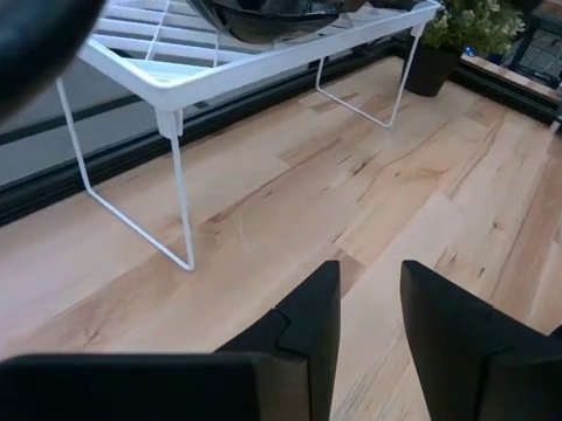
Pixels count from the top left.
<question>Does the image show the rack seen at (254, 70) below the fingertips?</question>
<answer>no</answer>
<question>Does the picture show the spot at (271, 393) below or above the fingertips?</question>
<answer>below</answer>
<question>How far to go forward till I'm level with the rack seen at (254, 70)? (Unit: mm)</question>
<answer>approximately 139 mm</answer>
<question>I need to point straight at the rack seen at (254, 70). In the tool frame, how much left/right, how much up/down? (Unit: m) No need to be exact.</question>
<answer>0.06 m to the left and 0.06 m up</answer>
